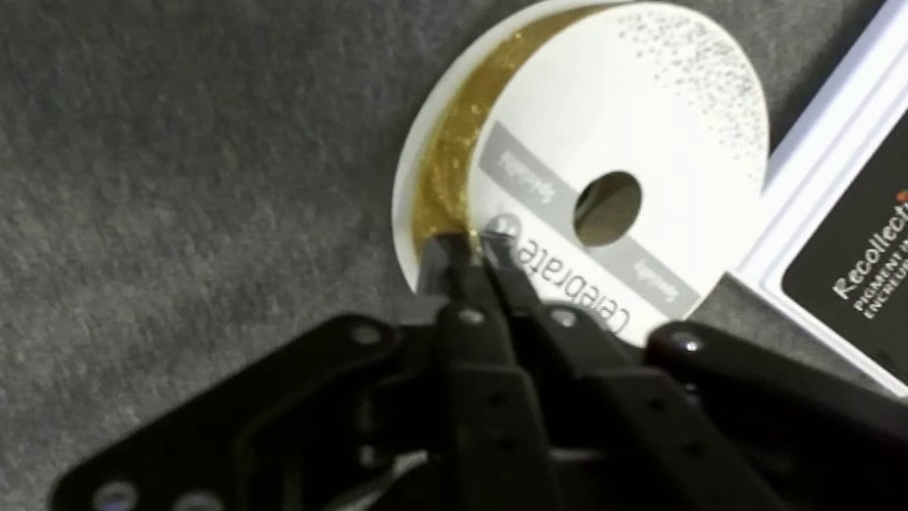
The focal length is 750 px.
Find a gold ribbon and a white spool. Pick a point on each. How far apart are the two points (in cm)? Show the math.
Gold ribbon: pixel (454, 147), depth ≈ 17.1 cm
White spool: pixel (590, 140), depth ≈ 17.4 cm
Offset across the image ≈ 3.2 cm
Depth offset = 17.4 - 17.1 = 0.3 cm
Total distance = √(offset across the image² + depth offset²) = √(3.2² + 0.3²) = 3.2 cm
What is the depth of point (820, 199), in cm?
22.5
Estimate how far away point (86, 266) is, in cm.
17.6
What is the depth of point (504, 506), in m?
0.076
